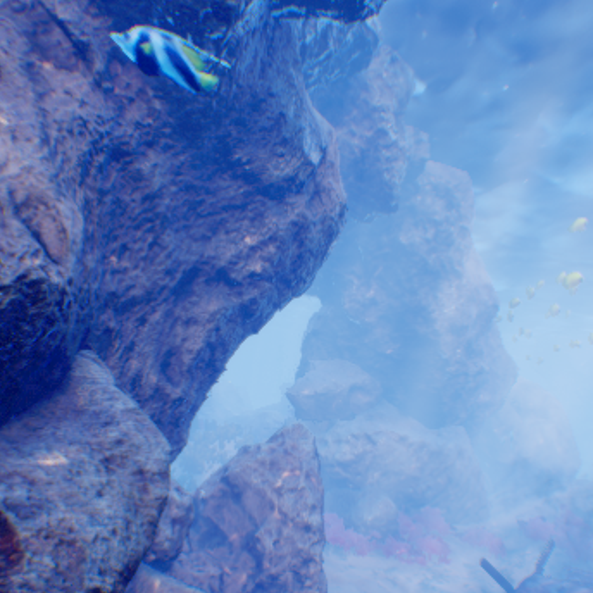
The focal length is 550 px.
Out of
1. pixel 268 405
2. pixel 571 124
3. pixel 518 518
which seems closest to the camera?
pixel 571 124

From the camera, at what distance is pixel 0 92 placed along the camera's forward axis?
488cm

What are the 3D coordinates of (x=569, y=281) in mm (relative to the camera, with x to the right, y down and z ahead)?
(8474, -338, 17229)

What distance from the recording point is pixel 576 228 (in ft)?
60.7

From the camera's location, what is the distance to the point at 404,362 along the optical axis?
21167 mm

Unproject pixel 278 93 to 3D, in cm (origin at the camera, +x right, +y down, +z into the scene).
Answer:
(-24, -269, 801)

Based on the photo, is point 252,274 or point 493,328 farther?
point 493,328

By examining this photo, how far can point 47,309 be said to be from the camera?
4.04 meters

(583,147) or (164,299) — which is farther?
(583,147)

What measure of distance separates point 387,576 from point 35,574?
13.3 metres

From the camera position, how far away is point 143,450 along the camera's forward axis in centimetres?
491

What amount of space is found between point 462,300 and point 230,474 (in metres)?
12.8

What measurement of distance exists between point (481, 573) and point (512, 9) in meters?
14.7

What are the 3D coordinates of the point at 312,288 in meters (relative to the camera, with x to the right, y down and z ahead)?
(0.67, -0.16, 22.54)

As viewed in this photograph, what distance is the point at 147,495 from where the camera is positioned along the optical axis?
179 inches

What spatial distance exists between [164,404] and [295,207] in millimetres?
3507

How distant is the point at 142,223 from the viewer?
6777 mm

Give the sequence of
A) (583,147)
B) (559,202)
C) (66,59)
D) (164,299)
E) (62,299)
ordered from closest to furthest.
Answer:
(62,299) < (66,59) < (164,299) < (583,147) < (559,202)

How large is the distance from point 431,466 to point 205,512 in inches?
447

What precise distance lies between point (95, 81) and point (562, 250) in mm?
26428

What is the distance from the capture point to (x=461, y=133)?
17823 millimetres

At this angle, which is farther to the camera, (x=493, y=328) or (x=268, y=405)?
(x=268, y=405)

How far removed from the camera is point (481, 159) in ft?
63.4
